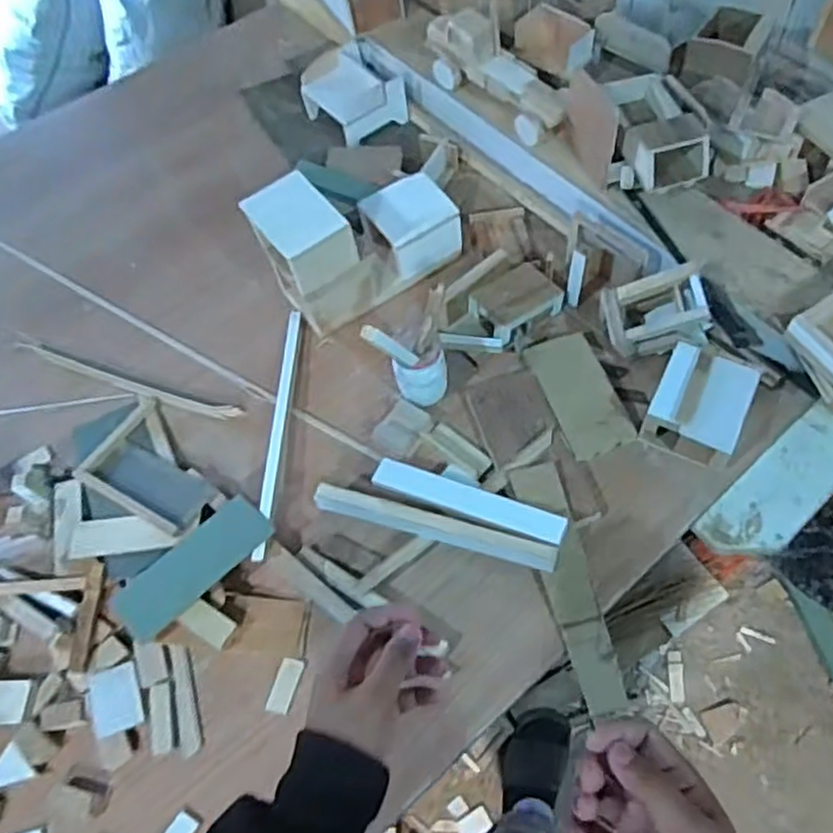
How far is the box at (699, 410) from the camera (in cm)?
84.7
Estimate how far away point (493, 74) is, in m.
1.001
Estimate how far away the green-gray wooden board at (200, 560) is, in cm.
78.0
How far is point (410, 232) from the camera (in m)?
0.947
